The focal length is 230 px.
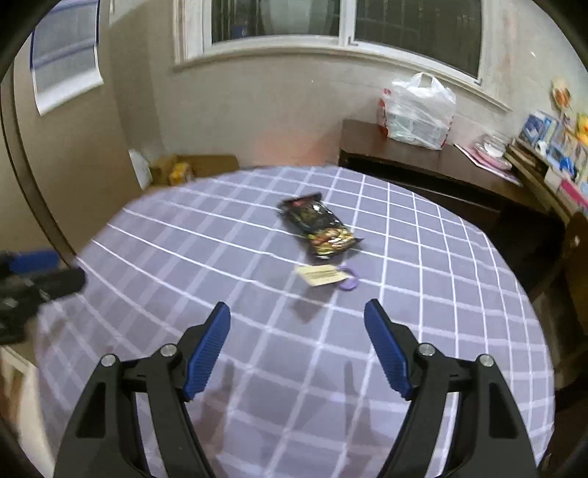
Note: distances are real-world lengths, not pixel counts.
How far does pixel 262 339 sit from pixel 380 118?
2.880ft

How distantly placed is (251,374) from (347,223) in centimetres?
17.8

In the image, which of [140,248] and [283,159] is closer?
[140,248]

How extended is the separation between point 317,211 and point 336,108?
0.808 m

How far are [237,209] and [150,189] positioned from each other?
103.5cm

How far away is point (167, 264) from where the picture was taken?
0.639ft

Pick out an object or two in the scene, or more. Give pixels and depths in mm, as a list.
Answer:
- black snack wrapper (319, 228): 220 mm

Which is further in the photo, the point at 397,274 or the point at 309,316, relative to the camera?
the point at 397,274

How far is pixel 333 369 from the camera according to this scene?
13.6 cm

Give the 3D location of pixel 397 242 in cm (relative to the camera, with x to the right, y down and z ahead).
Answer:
(10.8, -0.3, 22.2)

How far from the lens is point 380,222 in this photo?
0.246 meters

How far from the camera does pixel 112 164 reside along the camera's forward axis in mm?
631

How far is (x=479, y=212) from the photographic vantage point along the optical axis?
1.756ft

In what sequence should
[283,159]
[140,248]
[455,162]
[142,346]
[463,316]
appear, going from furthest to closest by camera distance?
[283,159] > [455,162] > [140,248] > [463,316] > [142,346]

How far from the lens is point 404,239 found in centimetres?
22.6

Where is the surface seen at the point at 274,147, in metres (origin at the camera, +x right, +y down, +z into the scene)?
(-0.096, -0.467, 1.004)

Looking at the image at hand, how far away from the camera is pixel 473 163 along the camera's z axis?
0.639m

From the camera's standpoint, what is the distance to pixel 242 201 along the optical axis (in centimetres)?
26.7
